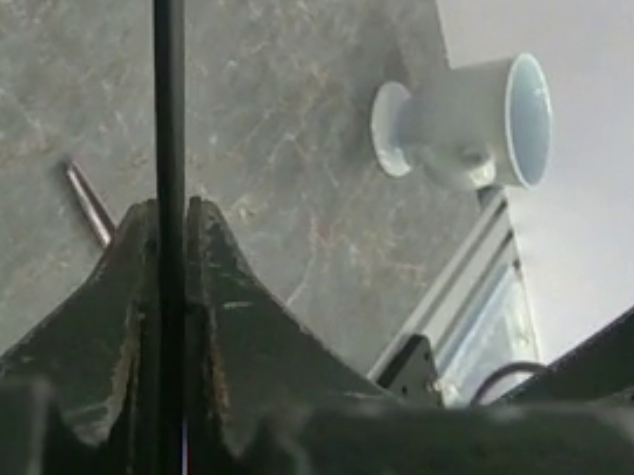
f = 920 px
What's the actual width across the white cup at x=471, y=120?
3.1in.
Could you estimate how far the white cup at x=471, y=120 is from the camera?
21.9in.
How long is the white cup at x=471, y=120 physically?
4.5in.
